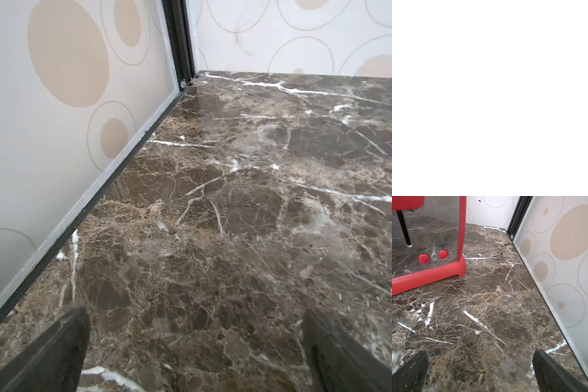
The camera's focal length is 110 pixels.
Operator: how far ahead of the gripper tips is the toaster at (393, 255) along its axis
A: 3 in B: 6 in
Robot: A
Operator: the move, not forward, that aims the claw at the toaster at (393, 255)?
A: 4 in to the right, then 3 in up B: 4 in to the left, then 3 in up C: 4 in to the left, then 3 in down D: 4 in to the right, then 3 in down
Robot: B
